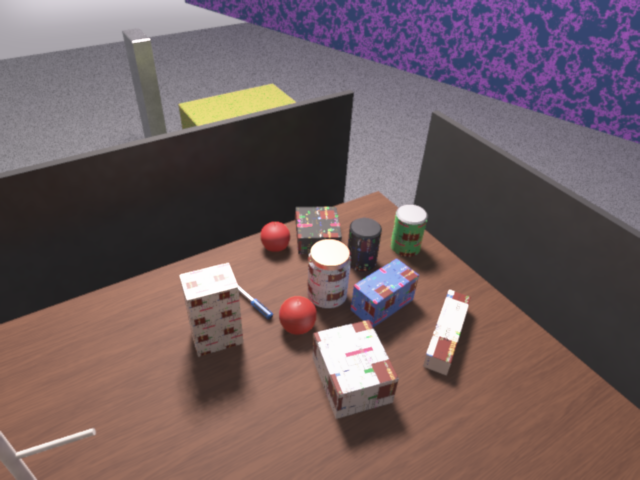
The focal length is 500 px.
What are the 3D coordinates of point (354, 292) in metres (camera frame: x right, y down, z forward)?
(0.072, 0.110, 1.047)

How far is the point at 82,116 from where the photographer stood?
3.602 meters

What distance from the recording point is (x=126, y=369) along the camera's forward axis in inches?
37.47

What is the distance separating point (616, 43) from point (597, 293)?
3.050 metres

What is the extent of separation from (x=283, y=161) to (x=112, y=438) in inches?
32.55

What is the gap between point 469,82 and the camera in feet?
13.673

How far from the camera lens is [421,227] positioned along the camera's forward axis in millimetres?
1166

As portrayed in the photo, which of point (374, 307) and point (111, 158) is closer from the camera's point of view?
point (374, 307)

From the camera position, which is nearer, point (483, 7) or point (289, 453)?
point (289, 453)

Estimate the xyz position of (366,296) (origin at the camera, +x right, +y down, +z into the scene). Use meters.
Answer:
(0.095, 0.115, 1.017)

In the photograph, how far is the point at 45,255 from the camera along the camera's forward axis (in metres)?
1.175

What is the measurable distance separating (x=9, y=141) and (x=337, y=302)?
3158mm

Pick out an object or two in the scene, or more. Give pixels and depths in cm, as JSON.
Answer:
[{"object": "screwdriver", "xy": [257, 305], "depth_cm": 106.4}]

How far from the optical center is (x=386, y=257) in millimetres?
1220

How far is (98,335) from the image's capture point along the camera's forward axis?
1009 millimetres

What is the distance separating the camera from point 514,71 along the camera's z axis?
153.64 inches

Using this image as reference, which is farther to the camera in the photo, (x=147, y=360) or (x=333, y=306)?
(x=333, y=306)

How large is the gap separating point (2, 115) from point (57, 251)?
3.035m
